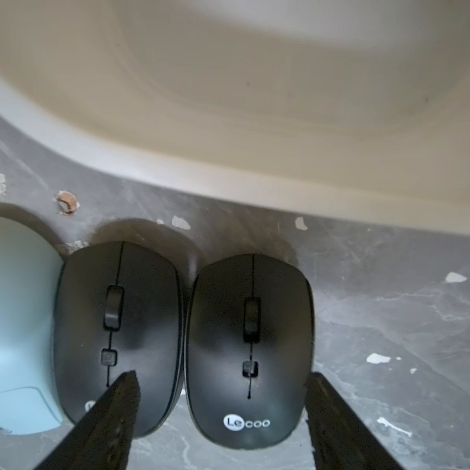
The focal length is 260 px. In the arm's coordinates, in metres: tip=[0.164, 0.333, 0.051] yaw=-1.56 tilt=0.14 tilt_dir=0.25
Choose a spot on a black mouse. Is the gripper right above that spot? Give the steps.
Black mouse: at (118, 312)
Where the gripper would land: (215, 362)
Error right in the picture ≈ -0.039 m
Error up in the picture ≈ 0.017 m
Picture right, in the arm's axes = (cos(yaw), sin(yaw)) = (cos(-1.56), sin(-1.56)) = (0.011, -1.000)
Picture up, in the arm's axes = (-sin(yaw), cos(yaw)) = (1.000, 0.011)
Move = error right × picture right + error up × picture up = -0.039 × (0.011, -1.000) + 0.017 × (1.000, 0.011) = (0.017, 0.039) m
New position = tip + move = (0.164, 0.333) + (0.017, 0.039) = (0.181, 0.372) m
Length of the move = √(0.017² + 0.039²) = 0.043 m
Lined up (within 0.02 m)? 0.043 ≥ 0.02, so no
